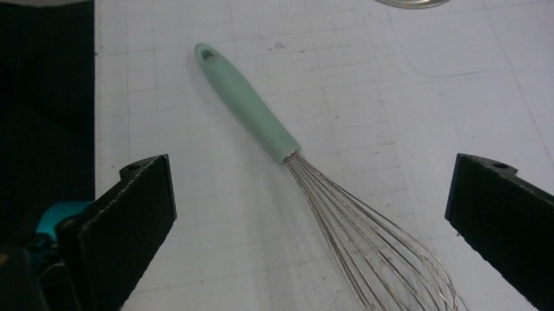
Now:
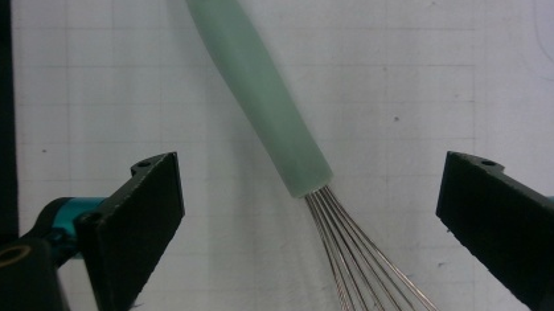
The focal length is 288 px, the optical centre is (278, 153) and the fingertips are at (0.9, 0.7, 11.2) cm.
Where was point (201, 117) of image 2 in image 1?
[213, 132]
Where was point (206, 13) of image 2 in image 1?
[214, 70]
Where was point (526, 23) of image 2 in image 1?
[399, 55]
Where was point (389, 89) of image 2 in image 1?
[328, 100]
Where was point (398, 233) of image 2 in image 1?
[354, 187]
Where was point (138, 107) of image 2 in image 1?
[172, 132]
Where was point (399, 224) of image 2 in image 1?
[354, 181]
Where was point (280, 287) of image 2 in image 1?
[281, 237]
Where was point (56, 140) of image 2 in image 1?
[120, 159]
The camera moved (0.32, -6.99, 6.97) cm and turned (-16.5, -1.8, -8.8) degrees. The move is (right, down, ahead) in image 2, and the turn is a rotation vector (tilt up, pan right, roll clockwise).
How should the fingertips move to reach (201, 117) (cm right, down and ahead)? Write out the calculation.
Same point in image 1: (213, 132)
Lens distortion: small
Without the rotation = (213, 132) rotated by (16.5, 1.8, 8.8) degrees = (229, 35)
Shift in y = 35 − 117 = -82 px
Pixels from centre = 35 − 153 = -118 px
Depth = (focal length × move down − pixels from centre × move ahead) ÷ shift = (288 × (-6.99) − (-118) × 6.97) ÷ (-82) = (-2013.12 − (-822.46)) ÷ (-82) = -1190.66 ÷ (-82) = 14.5 cm
Right of the camera = (x − centre x) × depth ÷ focal length = (201 − 278) × 14.5 ÷ 288 = -3.9 cm
Down from the camera = (y − centre y) × depth ÷ focal length = (117 − 153) × 14.5 ÷ 288 = -1.8 cm
Offset = (right, down, depth) − fingertips = (-3.9, -1.8, 14.5) − (0.9, 0.7, 11.2) = (-4.8, -2.5, 3.3) cm
If I closed now, would that point be between the fingertips? no
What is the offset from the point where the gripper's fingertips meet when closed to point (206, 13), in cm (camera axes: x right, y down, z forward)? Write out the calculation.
Same point in image 1: (214, 70)
Lens distortion: small
Without the rotation = (214, 70) rotated by (16.5, 1.8, 8.8) degrees = (237, -40)
Shift in y = -40 − 13 = -53 px
Pixels from centre = -40 − 153 = -193 px
Depth = (focal length × move down − pixels from centre × move ahead) ÷ shift = (288 × (-6.99) − (-193) × 6.97) ÷ (-53) = (-2013.12 − (-1345.21)) ÷ (-53) = -667.91 ÷ (-53) = 12.6 cm
Right of the camera = (x − centre x) × depth ÷ focal length = (206 − 278) × 12.6 ÷ 288 = -3.1 cm
Down from the camera = (y − centre y) × depth ÷ focal length = (13 − 153) × 12.6 ÷ 288 = -6.1 cm
Offset = (right, down, depth) − fingertips = (-3.1, -6.1, 12.6) − (0.9, 0.7, 11.2) = (-4.0, -6.8, 1.4) cm
If I closed now, would that point be between the fingertips? no
